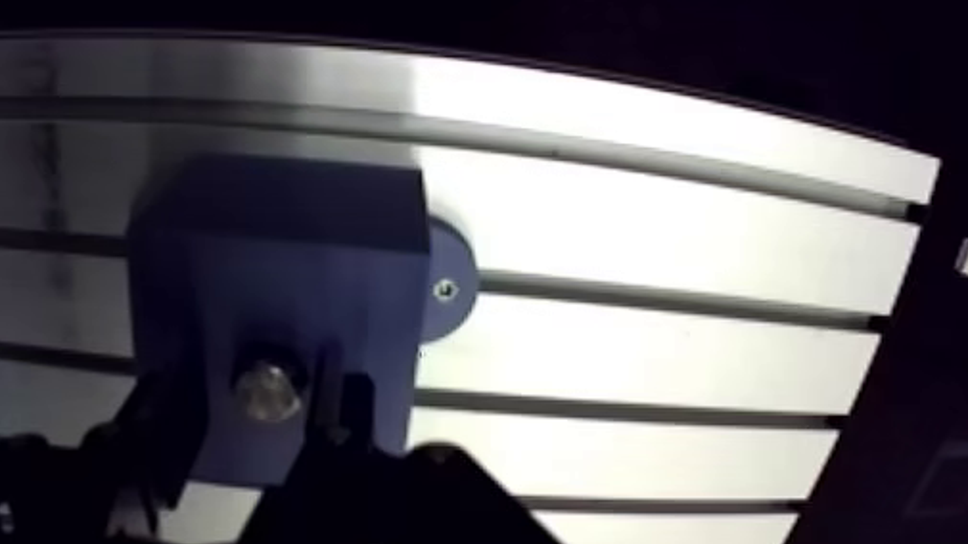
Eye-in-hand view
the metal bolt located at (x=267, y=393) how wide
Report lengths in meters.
My estimate is 0.016 meters.
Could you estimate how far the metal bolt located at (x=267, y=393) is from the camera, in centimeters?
Depth: 17.7 centimeters.
